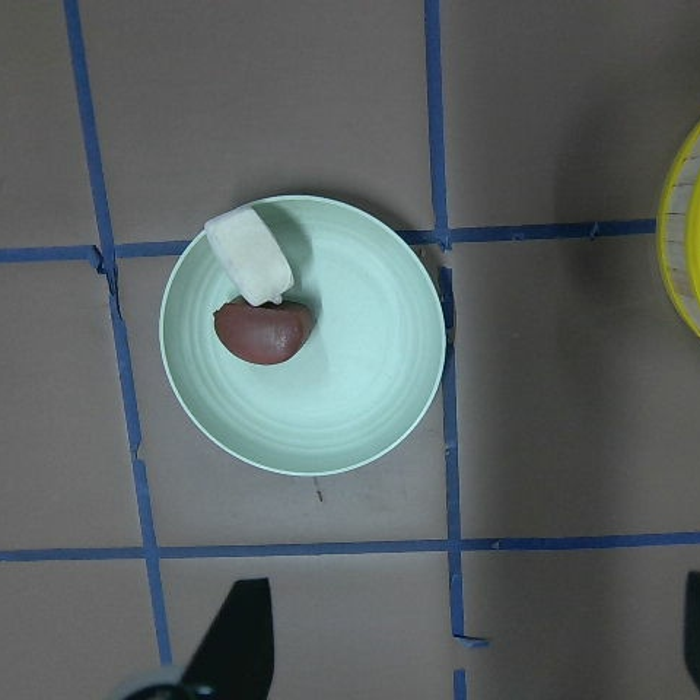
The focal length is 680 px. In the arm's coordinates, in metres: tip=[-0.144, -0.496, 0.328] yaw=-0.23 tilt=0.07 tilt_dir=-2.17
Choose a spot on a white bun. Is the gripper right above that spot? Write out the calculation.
White bun: at (248, 257)
Where the gripper would land: (452, 348)
Error right in the picture ≈ -0.132 m
Error up in the picture ≈ 0.071 m
Picture right, in the arm's axes = (cos(yaw), sin(yaw)) = (cos(-0.23), sin(-0.23)) = (0.974, -0.228)
Picture up, in the arm's axes = (-sin(yaw), cos(yaw)) = (0.228, 0.974)
Move = error right · picture right + error up · picture up = -0.132 · (0.974, -0.228) + 0.071 · (0.228, 0.974) = (-0.112, 0.099) m
Target = tip + move = (-0.144, -0.496) + (-0.112, 0.099) = (-0.256, -0.397) m
Length of the move = √((-0.112)² + 0.099²) = 0.149 m
Lined up (within 0.02 m)? 0.149 ≥ 0.02, so no
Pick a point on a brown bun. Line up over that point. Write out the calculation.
Brown bun: at (264, 331)
Where the gripper would land: (452, 348)
Error right in the picture ≈ -0.126 m
Error up in the picture ≈ 0.021 m
Picture right, in the arm's axes = (cos(yaw), sin(yaw)) = (cos(-0.23), sin(-0.23)) = (0.974, -0.228)
Picture up, in the arm's axes = (-sin(yaw), cos(yaw)) = (0.228, 0.974)
Move = error right · picture right + error up · picture up = -0.126 · (0.974, -0.228) + 0.021 · (0.228, 0.974) = (-0.118, 0.049) m
Target = tip + move = (-0.144, -0.496) + (-0.118, 0.049) = (-0.262, -0.447) m
Length of the move = √((-0.118)² + 0.049²) = 0.128 m
Lined up to begin with (within 0.02 m)? 0.128 ≥ 0.02, so no
